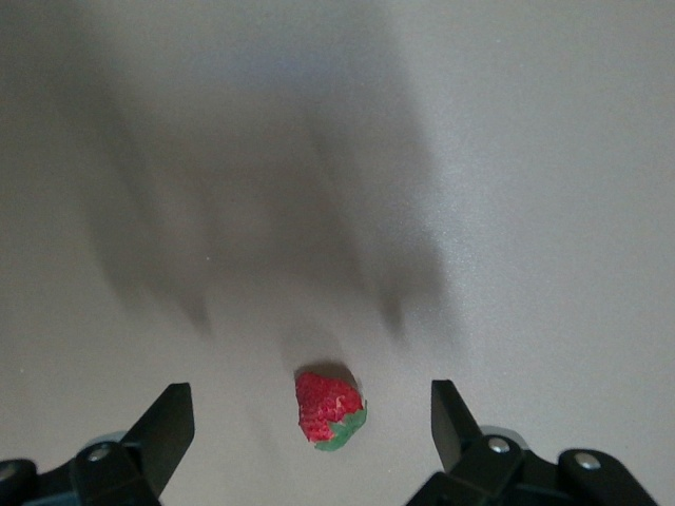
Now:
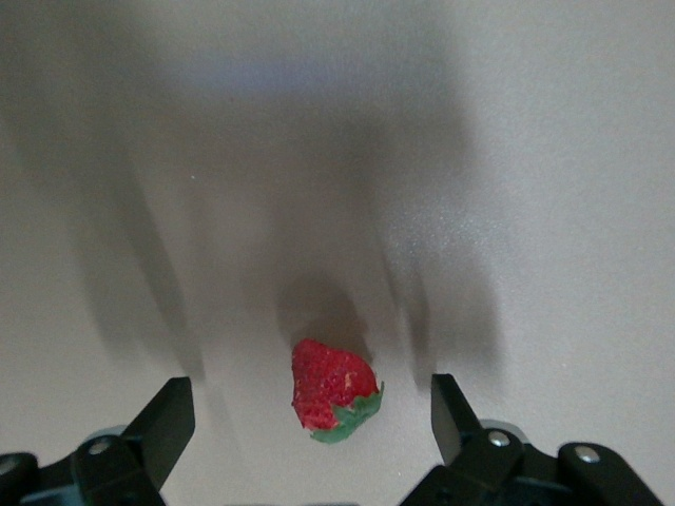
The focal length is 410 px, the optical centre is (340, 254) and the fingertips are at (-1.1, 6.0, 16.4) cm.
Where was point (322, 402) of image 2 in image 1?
[320, 420]
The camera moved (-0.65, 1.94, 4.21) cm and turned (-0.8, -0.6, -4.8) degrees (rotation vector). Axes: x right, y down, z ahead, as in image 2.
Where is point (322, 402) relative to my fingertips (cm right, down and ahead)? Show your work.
Same point in image 1: (320, 420)
Lens distortion: small, but the point shifts too little to triangulate reliably
Estimated depth ≈ 12.9 cm
Right of the camera = (x - centre x) × depth / focal length = (322 - 340) × 12.9 / 410 = -0.6 cm
Down from the camera = (y - centre y) × depth / focal length = (402 - 254) × 12.9 / 410 = 4.7 cm
From the fingertips = (right, down, depth) - fingertips = (-0.6, 4.7, 12.9) - (-1.1, 6.0, 16.4) = (0.5, -1.3, -3.5) cm
Between the fingers? maybe
